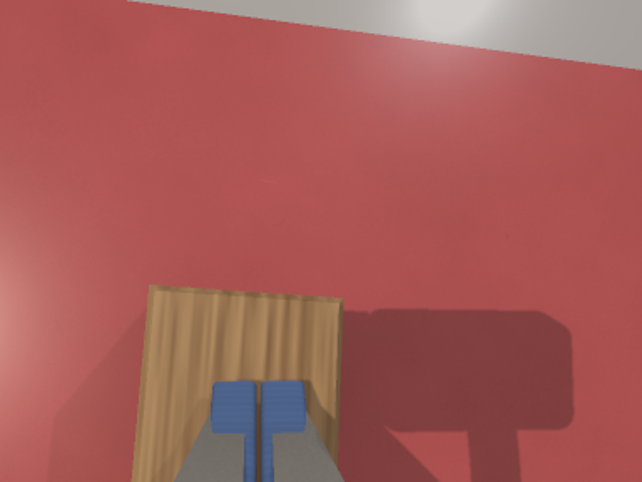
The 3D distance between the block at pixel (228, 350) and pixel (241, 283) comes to 0.052m.
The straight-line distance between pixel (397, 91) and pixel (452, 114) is 0.021m.
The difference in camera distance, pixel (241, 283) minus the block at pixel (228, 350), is 0.050m.
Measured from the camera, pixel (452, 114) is 0.221m away.
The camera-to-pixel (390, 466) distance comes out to 0.197m.
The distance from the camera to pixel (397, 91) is 0.218m.
